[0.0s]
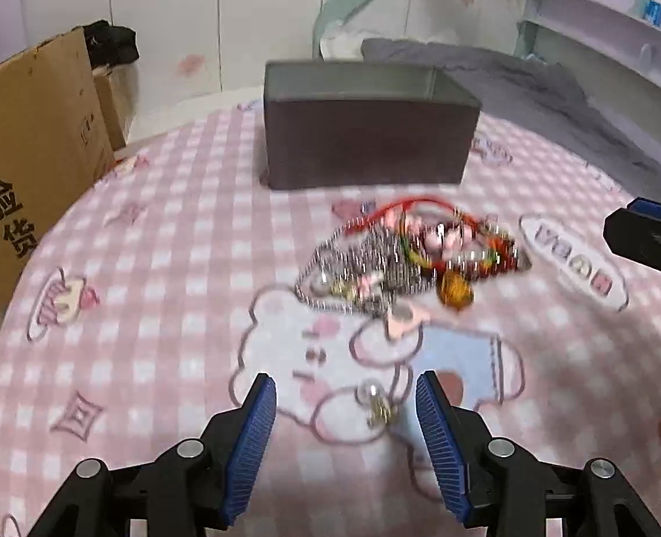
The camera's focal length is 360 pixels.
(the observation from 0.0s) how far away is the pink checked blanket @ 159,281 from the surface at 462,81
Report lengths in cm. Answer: About 121 cm
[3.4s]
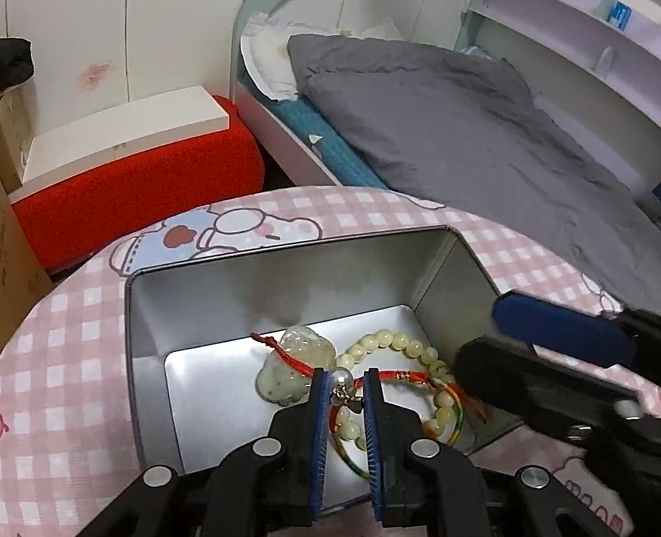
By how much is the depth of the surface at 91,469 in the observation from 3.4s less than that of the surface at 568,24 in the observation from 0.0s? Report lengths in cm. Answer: 103 cm
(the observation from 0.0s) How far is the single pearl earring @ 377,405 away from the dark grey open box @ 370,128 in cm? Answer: About 16 cm
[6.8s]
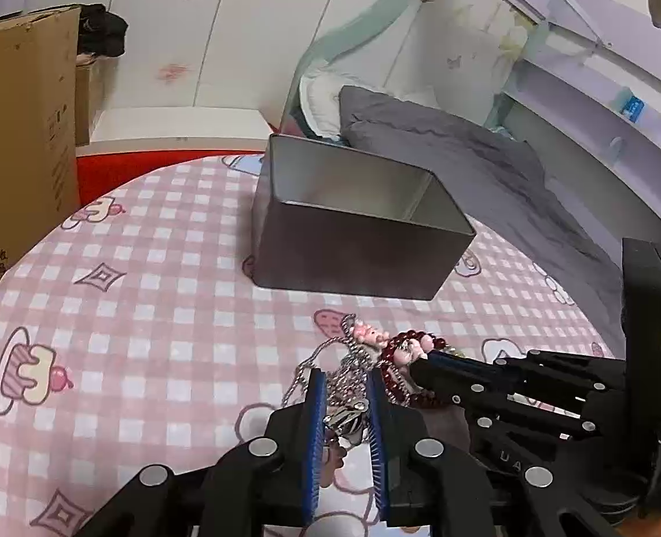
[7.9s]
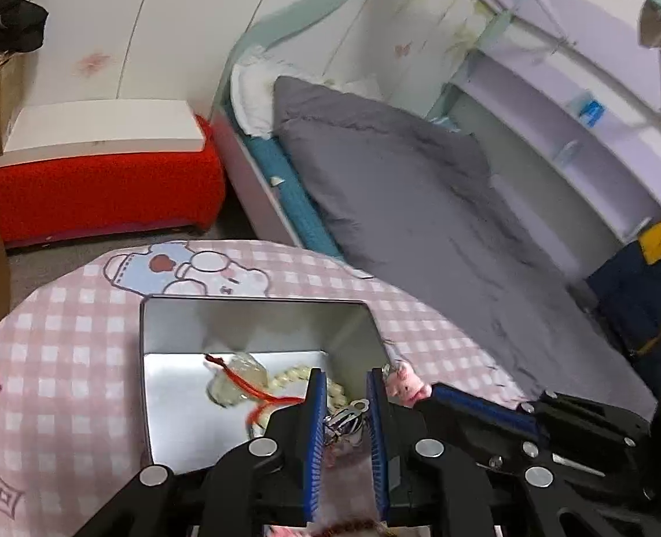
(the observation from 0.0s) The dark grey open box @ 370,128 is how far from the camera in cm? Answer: About 21 cm
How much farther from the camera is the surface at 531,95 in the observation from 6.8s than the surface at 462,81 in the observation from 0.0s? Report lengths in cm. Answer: 49 cm
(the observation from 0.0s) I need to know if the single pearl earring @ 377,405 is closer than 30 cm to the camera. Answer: Yes
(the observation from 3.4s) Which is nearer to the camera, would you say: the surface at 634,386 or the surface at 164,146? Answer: The surface at 634,386
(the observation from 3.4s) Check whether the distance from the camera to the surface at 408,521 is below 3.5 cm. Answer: No
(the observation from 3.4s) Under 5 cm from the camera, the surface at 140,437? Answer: No
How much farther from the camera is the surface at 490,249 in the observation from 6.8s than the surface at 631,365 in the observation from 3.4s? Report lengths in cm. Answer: 28 cm
